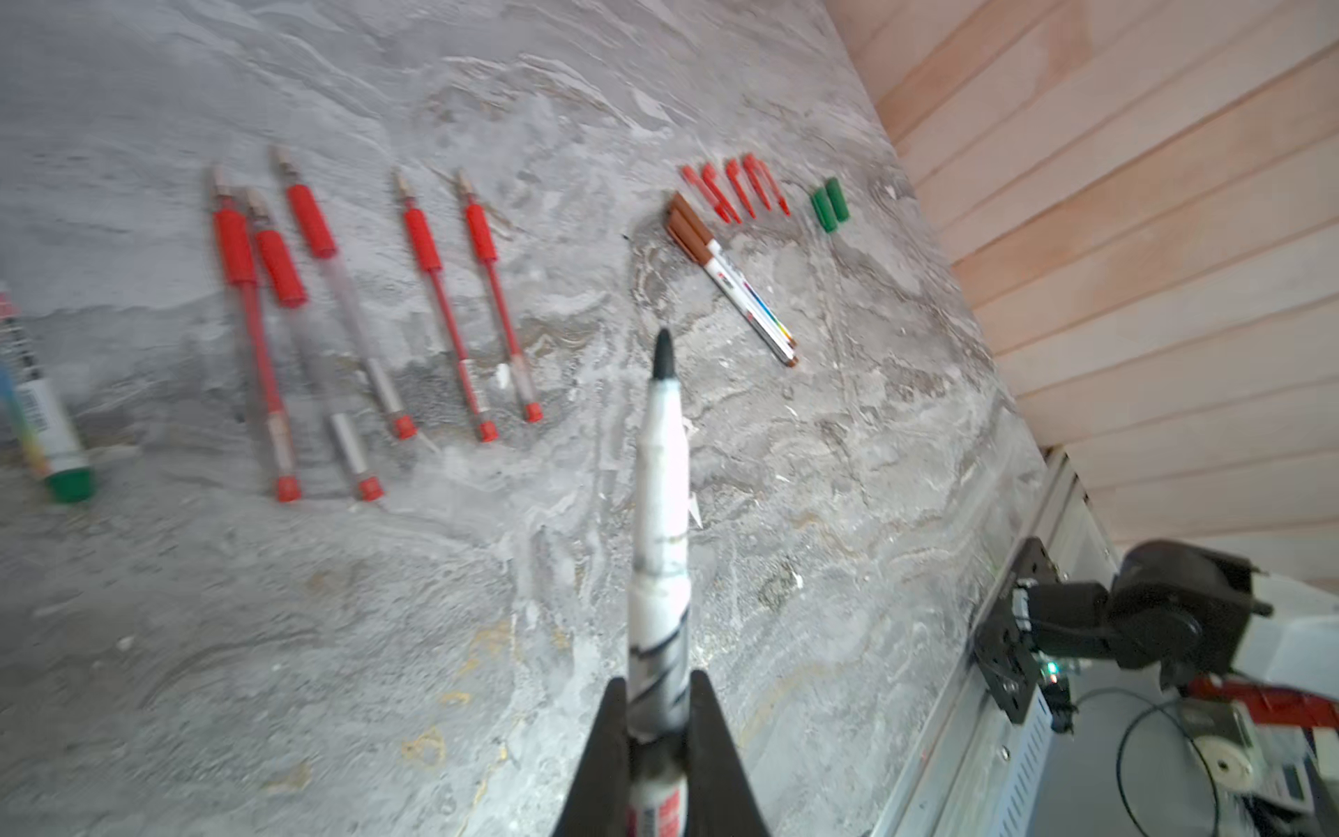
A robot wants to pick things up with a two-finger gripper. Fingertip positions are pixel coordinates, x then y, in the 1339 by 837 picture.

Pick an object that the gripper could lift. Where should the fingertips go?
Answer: [[285, 175], [336, 280]]

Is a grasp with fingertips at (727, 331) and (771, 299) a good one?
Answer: Yes

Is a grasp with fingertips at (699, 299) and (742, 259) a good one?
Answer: Yes

